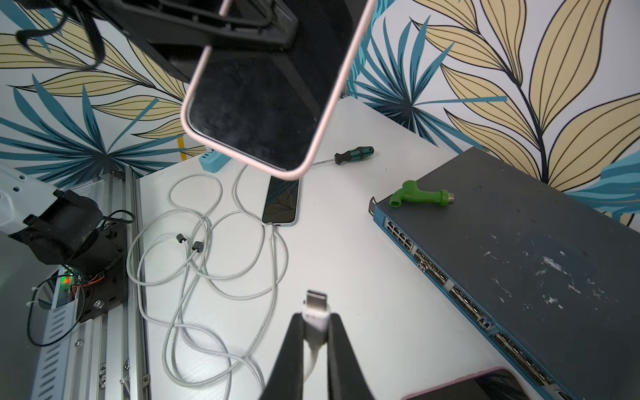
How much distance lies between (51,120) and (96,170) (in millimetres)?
140

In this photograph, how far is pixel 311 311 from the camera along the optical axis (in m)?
0.088

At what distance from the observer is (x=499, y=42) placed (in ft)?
1.359

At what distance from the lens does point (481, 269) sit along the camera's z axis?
12.89 inches

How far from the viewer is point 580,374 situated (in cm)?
24.5

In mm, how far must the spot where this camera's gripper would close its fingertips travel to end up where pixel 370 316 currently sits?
283

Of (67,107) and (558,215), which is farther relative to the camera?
(67,107)

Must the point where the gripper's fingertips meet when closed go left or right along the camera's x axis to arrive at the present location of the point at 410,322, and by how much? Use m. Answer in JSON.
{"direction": "right", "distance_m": 0.140}

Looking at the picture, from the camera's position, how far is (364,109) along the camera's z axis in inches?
29.25

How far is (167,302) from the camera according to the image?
0.380 m

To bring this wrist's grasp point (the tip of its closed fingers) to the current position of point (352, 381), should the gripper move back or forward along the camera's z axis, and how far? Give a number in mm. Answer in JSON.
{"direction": "back", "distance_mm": 34}

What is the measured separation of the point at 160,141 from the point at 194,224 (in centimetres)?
32.3

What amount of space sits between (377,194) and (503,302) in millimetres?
268

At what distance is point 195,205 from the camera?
52.1 cm

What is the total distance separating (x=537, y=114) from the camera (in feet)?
1.344

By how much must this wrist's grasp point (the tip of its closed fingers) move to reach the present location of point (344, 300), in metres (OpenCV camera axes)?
(0.046, 0.103, 0.261)

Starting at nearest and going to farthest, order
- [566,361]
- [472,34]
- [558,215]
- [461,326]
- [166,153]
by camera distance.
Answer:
[566,361], [461,326], [558,215], [472,34], [166,153]

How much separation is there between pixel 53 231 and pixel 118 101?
0.370 m

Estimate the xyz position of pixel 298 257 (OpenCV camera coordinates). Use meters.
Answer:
(-0.029, 0.104, 0.414)

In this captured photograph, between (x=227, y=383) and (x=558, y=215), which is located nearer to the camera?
(x=227, y=383)

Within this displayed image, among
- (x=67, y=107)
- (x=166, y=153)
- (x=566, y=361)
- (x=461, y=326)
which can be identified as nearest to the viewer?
(x=566, y=361)

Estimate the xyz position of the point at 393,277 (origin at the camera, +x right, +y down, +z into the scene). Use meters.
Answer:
(0.131, 0.125, 0.375)

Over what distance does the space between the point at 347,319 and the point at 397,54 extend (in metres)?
0.616

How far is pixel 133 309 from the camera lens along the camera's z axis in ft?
1.231

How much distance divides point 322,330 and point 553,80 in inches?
21.34

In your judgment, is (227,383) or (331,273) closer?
(227,383)

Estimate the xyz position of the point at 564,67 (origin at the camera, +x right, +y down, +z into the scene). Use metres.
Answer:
(0.400, -0.192, 0.359)
